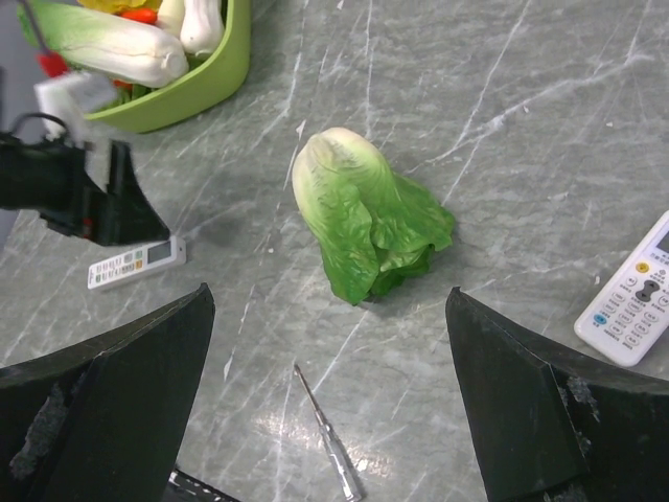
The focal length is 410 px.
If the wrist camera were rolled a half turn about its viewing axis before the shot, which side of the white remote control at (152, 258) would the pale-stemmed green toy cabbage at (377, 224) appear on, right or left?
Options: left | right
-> left
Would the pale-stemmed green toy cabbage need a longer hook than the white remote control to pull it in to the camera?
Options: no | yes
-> no
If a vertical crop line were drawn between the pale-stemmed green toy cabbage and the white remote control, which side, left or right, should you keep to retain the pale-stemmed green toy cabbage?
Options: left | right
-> right
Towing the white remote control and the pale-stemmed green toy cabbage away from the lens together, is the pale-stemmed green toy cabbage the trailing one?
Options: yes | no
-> yes
